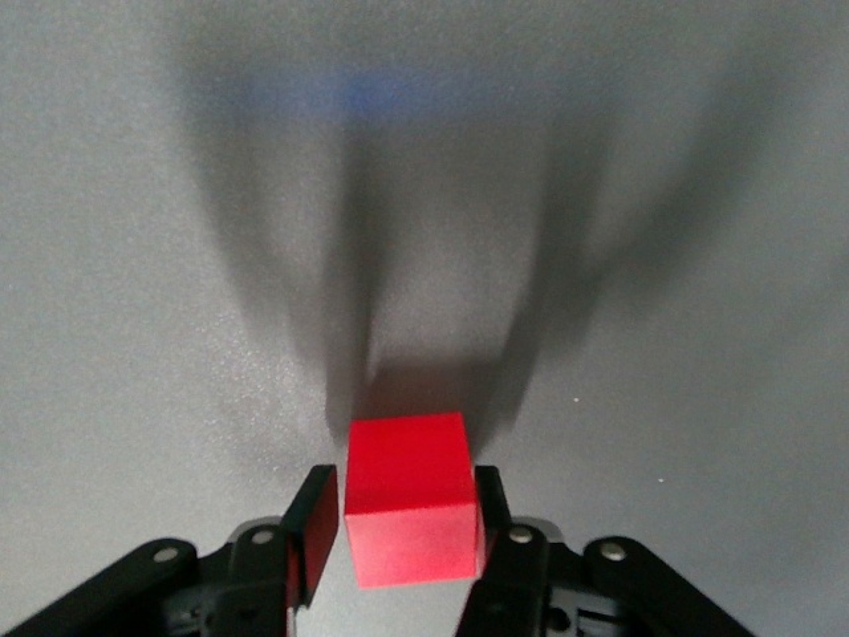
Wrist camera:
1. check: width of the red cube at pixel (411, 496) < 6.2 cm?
Yes.
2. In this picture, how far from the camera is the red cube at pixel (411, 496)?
5.3 in.
